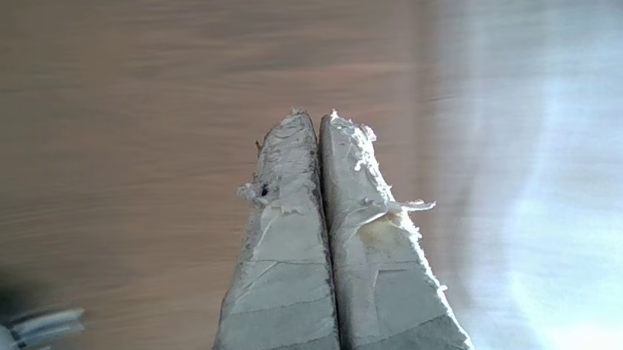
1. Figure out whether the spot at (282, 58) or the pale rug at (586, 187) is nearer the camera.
the spot at (282, 58)
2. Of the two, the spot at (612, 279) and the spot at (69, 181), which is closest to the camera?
the spot at (69, 181)
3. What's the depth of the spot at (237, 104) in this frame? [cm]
around 64.5 cm
